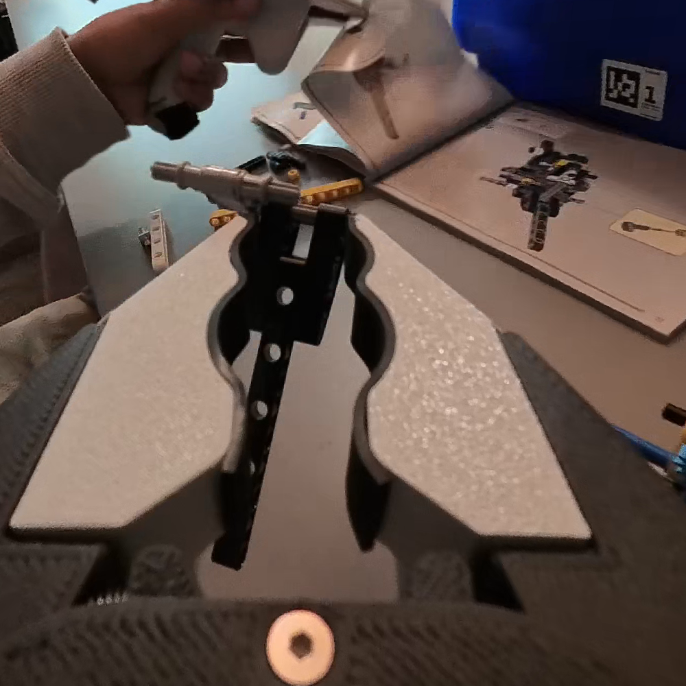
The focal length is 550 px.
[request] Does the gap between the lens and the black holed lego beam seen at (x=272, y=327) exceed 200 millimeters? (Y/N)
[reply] N
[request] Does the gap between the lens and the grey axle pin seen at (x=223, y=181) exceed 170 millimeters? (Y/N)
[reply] N
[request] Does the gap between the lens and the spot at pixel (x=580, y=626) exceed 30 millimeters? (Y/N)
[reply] Y
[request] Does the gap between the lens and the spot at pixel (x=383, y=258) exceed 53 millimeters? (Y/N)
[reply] Y
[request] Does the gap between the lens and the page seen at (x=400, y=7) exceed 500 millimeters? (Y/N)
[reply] N
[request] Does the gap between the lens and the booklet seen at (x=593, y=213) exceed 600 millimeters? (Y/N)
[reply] N
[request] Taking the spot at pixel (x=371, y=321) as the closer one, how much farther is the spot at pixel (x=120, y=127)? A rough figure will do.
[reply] 223 millimeters
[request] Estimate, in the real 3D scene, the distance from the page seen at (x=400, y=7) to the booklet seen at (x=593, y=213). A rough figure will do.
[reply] 176 millimeters
